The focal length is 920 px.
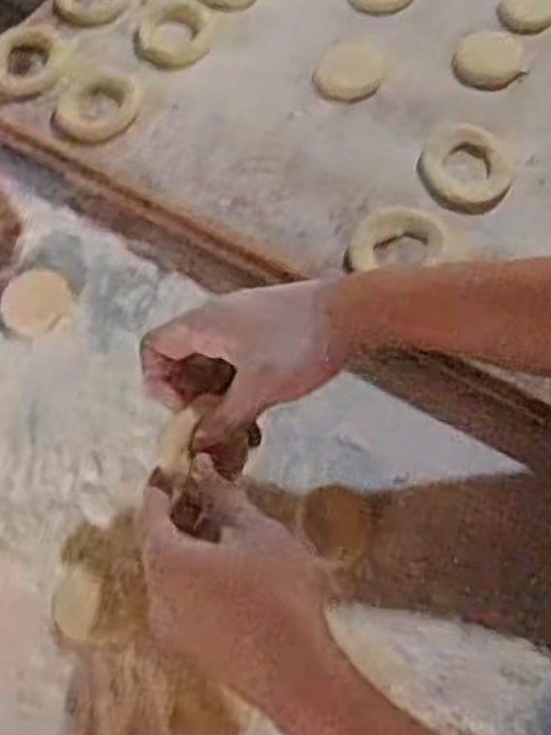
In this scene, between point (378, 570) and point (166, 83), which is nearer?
point (378, 570)

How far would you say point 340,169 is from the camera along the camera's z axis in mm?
659

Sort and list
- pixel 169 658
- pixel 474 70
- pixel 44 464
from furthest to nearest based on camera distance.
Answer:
pixel 474 70 → pixel 44 464 → pixel 169 658

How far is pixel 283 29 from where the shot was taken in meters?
0.72

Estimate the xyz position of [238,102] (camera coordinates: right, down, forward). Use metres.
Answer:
(-0.029, -0.206, 0.700)

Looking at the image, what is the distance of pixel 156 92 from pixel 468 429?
356mm

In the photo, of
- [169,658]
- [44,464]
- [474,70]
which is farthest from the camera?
[474,70]

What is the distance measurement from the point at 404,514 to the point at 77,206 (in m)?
0.34

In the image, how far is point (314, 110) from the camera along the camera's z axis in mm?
684

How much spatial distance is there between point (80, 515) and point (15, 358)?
5.17 inches

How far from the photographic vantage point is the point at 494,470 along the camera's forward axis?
0.59 metres

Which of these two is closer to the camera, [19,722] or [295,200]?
[19,722]

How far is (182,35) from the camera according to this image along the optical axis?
73.1 cm

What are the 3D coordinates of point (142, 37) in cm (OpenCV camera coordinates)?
(-10.9, -26.9, 73.4)

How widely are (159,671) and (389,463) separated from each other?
7.05 inches

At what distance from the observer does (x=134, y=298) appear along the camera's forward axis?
0.68 m

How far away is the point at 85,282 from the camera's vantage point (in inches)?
27.20

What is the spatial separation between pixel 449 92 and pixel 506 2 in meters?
0.11

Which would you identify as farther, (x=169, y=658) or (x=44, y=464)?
(x=44, y=464)

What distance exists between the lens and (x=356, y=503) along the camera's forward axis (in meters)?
0.59

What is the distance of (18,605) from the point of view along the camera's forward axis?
1.887 feet

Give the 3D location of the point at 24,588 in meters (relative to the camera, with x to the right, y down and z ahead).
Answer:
(-0.144, 0.125, 0.578)

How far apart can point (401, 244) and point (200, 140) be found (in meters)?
0.18
